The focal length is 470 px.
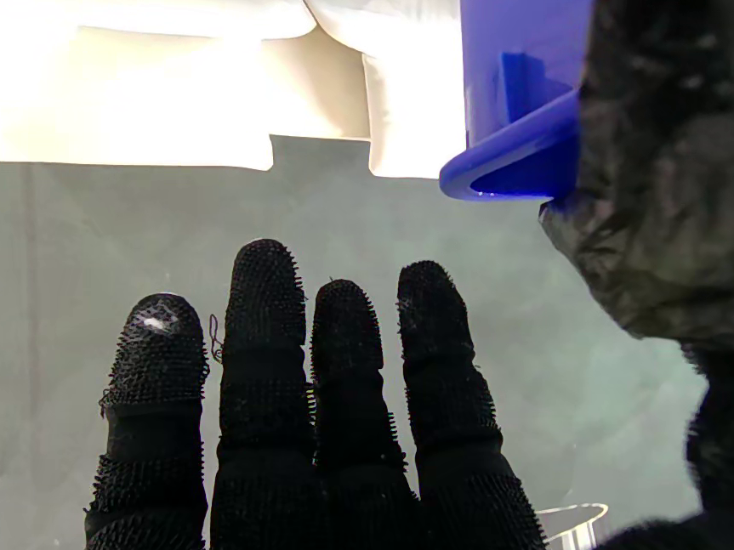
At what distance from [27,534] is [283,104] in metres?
0.488

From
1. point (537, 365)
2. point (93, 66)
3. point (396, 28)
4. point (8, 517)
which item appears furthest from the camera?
point (537, 365)

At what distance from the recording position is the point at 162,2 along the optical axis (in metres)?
0.469

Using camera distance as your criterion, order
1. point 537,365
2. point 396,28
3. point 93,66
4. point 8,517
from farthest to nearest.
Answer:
1. point 537,365
2. point 396,28
3. point 93,66
4. point 8,517

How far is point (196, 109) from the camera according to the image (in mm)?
490

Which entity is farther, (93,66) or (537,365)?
(537,365)

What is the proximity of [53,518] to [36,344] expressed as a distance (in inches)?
6.25

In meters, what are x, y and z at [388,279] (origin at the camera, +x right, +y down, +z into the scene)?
(0.026, 0.006, 0.568)

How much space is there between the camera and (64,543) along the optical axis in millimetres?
420

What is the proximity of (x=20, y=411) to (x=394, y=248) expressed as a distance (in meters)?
0.412

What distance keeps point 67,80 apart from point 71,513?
0.413 metres

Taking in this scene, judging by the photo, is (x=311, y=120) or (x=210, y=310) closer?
(x=210, y=310)

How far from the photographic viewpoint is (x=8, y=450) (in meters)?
0.414

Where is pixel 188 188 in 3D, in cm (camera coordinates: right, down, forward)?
(-18.5, -9.0, 48.6)

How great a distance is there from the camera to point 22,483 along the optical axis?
16.31 inches

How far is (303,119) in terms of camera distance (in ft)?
1.751

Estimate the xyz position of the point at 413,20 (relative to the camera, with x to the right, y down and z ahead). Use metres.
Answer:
(0.058, -0.313, 0.575)

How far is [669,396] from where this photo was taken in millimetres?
681

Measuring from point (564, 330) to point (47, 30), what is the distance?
0.692 m

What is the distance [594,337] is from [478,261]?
209 mm

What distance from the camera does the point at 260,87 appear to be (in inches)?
20.38

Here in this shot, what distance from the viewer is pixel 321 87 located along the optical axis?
54.8 centimetres

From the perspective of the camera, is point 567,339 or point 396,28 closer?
point 396,28
